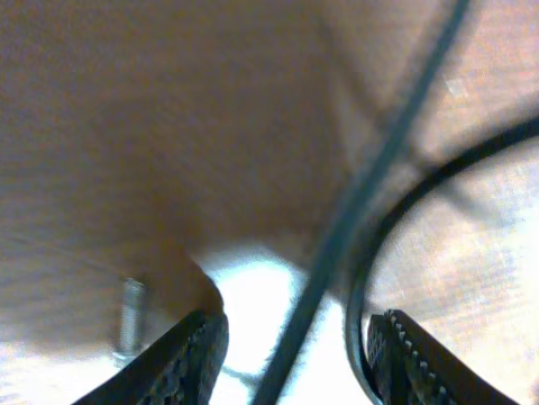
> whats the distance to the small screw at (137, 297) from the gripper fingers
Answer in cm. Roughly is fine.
4 cm
